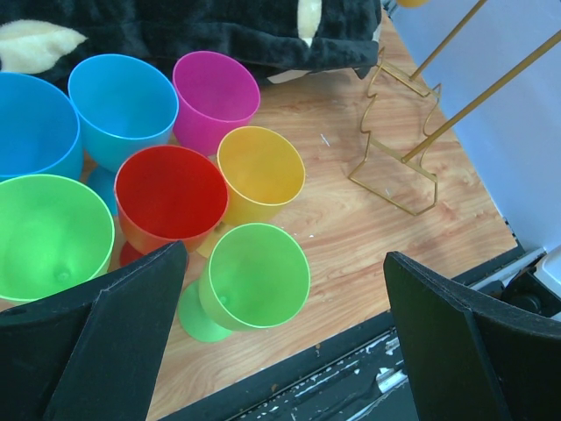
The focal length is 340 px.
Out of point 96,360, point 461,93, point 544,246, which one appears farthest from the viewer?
point 461,93

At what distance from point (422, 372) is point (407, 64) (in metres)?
0.856

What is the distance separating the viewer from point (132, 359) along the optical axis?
10.1cm

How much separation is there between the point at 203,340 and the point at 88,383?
321 millimetres

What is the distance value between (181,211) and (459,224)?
0.543 m

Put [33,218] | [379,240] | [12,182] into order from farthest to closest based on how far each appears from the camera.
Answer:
[379,240] → [33,218] → [12,182]

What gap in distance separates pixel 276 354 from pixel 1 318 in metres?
0.377

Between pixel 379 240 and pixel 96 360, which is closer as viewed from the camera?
pixel 96 360

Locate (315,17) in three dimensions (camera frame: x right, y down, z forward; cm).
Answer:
(3.7, -25.1, 43.4)

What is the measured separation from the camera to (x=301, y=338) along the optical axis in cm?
43.1

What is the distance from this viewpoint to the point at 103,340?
3.33 inches

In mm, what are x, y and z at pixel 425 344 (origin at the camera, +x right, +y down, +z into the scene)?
(43, 40, 105)

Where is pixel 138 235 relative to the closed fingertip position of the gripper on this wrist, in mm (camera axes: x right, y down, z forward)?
(-105, -3, 96)

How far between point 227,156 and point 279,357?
0.802ft

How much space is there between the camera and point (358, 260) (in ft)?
1.700

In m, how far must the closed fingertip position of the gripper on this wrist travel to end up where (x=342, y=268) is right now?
0.365

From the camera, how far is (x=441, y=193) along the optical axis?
67.1 cm

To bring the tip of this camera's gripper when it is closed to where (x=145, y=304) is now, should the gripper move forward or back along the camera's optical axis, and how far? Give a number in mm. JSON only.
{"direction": "back", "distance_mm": 41}

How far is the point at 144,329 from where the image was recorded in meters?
0.108

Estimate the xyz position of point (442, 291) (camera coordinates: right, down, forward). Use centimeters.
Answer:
(4.5, 2.2, 9.8)

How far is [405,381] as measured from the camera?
46.5 centimetres

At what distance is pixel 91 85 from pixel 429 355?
12.57 inches

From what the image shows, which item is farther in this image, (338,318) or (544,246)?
(544,246)

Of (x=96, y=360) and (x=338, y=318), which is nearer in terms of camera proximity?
(x=96, y=360)

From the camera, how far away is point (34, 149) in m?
0.299

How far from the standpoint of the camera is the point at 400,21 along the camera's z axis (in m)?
0.937

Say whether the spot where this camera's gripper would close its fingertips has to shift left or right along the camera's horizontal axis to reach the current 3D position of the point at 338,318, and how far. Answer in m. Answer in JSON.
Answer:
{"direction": "right", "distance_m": 0.073}
